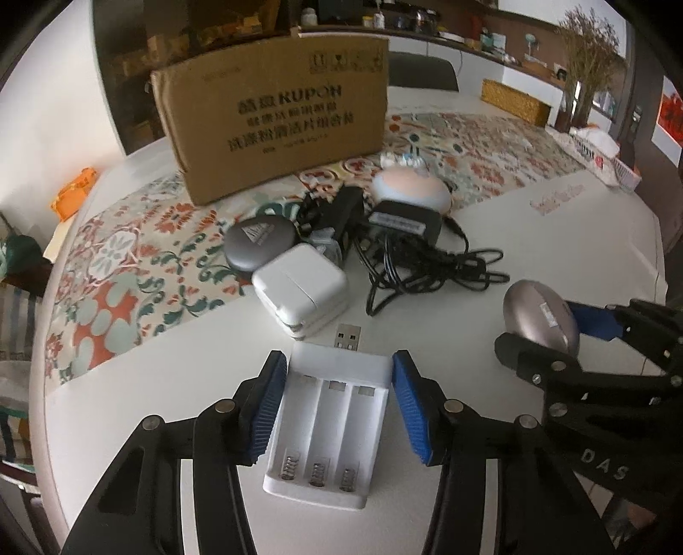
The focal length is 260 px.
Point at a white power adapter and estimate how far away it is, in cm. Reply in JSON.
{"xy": [299, 290], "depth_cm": 13.7}
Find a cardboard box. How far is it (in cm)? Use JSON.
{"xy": [278, 115], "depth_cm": 19.9}
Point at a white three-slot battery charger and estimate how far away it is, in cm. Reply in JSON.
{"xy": [329, 427], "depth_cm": 10.7}
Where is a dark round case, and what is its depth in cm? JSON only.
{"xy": [258, 243], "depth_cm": 16.2}
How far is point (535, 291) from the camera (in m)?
0.12
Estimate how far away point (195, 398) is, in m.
0.13
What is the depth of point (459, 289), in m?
0.17
